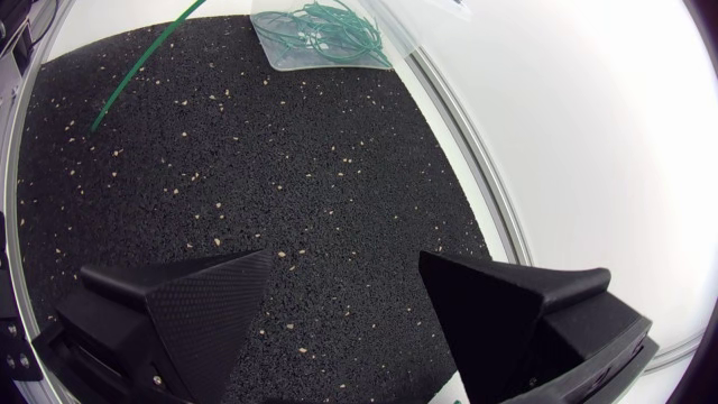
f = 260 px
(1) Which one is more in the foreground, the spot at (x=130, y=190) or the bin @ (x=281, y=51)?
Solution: That would be the spot at (x=130, y=190).
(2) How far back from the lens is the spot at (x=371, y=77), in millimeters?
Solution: Roughly 378 mm.
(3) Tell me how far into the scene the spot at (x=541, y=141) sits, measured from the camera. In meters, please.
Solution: I'd say 0.360 m.
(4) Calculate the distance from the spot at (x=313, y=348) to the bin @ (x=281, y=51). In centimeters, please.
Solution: roughly 33.1 cm
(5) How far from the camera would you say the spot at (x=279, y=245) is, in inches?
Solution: Estimated at 8.7 in.
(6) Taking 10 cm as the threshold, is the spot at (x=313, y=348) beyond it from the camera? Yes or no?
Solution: yes
